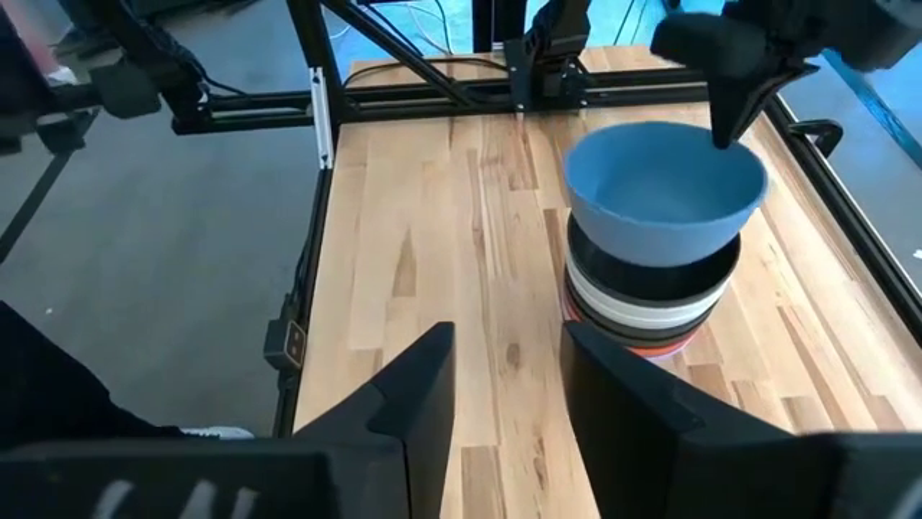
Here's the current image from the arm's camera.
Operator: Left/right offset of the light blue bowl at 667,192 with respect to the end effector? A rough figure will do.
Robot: Right: 7 in
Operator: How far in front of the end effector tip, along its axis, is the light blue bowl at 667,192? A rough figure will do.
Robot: 13 in
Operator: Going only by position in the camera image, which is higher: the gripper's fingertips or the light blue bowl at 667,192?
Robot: The light blue bowl at 667,192
